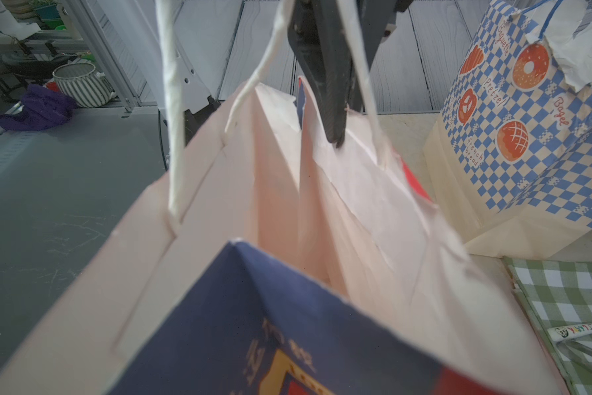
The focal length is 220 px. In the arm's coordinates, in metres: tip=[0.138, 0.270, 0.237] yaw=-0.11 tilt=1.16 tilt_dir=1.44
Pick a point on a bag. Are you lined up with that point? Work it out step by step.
Bag: pixel (530, 147)
Where the gripper would land if lowered straight down: (305, 381)
Gap right in the image ≈ 0.245 m
Gap up in the image ≈ 0.191 m
Image right, in the arm's axes = (cos(yaw), sin(yaw)) = (cos(-0.11), sin(-0.11)) = (0.994, -0.110)
Image up, in the arm's axes = (-sin(yaw), cos(yaw)) = (0.110, 0.994)
Move = gap right × image right + gap up × image up = 0.245 × (0.994, -0.110) + 0.191 × (0.110, 0.994) = (0.265, 0.163) m
Target = tip + move = (0.138, 0.270) + (0.265, 0.163) = (0.403, 0.433) m
Length of the move = √(0.265² + 0.163²) = 0.311 m
Lined up (within 0.02 m)? 0.311 ≥ 0.02, so no
